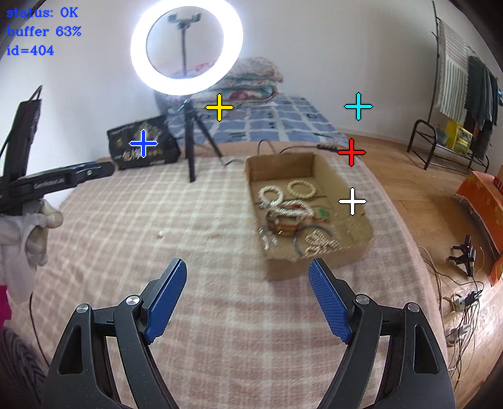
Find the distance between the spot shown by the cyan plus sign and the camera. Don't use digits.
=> one hundred thirty-five centimetres
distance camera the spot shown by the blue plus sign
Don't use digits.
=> forty-nine centimetres
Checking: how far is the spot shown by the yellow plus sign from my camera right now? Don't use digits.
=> one hundred six centimetres
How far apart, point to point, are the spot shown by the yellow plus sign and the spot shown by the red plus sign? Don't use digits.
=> eighty-four centimetres
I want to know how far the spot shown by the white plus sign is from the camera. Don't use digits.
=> thirty centimetres
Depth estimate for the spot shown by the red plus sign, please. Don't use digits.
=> fifty-five centimetres
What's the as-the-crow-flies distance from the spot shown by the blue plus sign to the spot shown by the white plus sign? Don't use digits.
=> fifty-six centimetres
